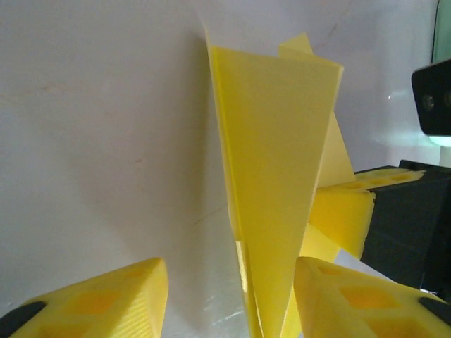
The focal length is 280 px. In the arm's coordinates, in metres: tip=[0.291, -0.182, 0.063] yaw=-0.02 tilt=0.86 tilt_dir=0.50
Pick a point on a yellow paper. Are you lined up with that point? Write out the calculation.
Yellow paper: at (275, 101)
Spot straight below the gripper: (156, 241)
Offset right in the image: about 0.021 m
Offset up in the image: about 0.058 m
Image right, in the arm's axes = (cos(yaw), sin(yaw)) = (cos(-0.02), sin(-0.02)) = (1.000, -0.020)
Image up, in the arm's axes = (-sin(yaw), cos(yaw)) = (0.020, 1.000)
Move = offset right * image right + offset up * image up = 0.021 * (1.000, -0.020) + 0.058 * (0.020, 1.000) = (0.022, 0.058) m
Target = tip + move = (0.291, -0.182) + (0.022, 0.058) = (0.313, -0.124) m
Distance to move = sqrt(0.022^2 + 0.058^2) = 0.062 m
Lined up (within 0.02 m)? 0.062 >= 0.02, so no
